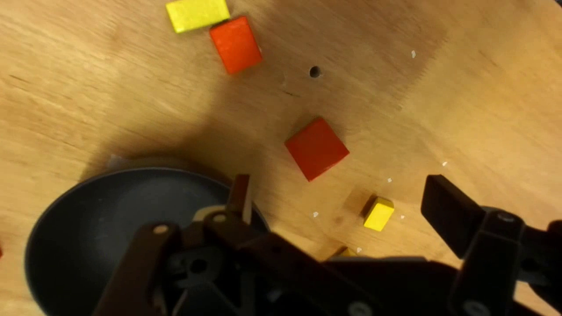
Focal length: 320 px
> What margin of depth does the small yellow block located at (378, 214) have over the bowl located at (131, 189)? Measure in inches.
1.7
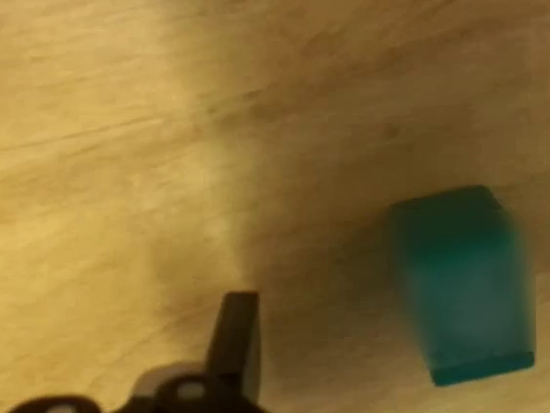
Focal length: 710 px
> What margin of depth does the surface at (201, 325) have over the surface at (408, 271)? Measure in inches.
1.5
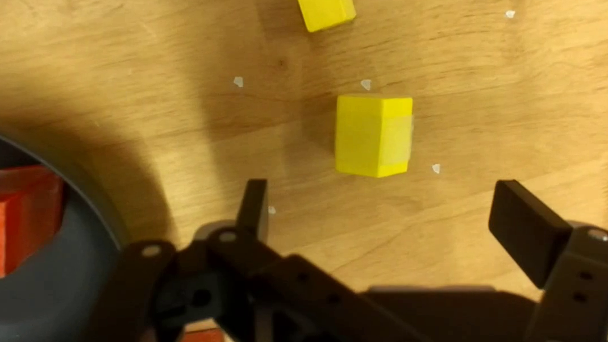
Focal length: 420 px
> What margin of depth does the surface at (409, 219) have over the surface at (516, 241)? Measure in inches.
4.8
